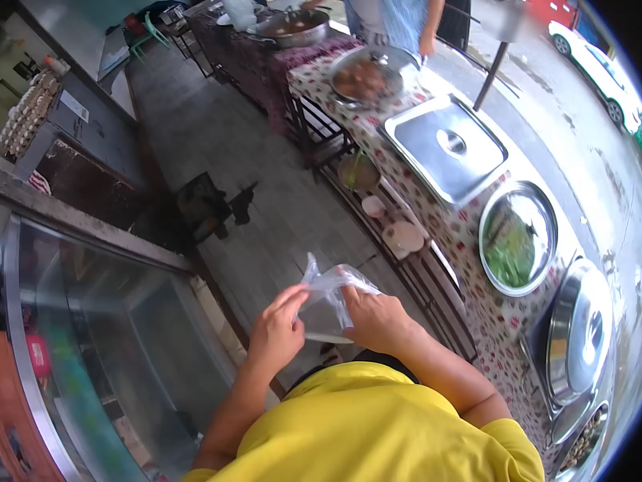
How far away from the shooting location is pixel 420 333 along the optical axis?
0.281m

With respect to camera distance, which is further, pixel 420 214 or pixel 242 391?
pixel 420 214

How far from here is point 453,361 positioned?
0.278m

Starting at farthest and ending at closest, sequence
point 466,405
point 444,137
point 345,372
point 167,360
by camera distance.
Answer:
point 167,360 > point 444,137 > point 345,372 > point 466,405

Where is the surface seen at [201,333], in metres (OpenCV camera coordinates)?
(-0.559, 0.441, 1.016)

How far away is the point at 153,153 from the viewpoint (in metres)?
1.620

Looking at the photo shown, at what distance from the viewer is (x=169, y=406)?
909 millimetres

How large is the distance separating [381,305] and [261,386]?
0.193 meters

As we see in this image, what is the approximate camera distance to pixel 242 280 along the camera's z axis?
4.291 ft

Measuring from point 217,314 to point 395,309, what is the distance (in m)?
1.156

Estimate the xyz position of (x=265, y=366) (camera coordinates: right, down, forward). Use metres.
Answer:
(-0.070, 0.164, 0.287)

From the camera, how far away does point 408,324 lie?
28.6 cm

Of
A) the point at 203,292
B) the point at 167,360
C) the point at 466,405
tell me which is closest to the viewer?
the point at 466,405

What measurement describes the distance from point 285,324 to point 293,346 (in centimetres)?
3.6

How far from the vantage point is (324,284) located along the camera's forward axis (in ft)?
1.314

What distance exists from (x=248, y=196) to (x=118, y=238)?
0.911m

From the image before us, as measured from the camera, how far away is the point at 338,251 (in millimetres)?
1379

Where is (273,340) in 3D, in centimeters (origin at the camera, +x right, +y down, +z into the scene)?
(-5.9, 12.8, 29.5)

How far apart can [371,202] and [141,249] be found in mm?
1089

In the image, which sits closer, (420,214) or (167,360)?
(420,214)

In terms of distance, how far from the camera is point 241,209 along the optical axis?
4.863 feet

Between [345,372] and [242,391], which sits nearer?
[242,391]

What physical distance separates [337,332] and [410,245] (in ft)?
2.859
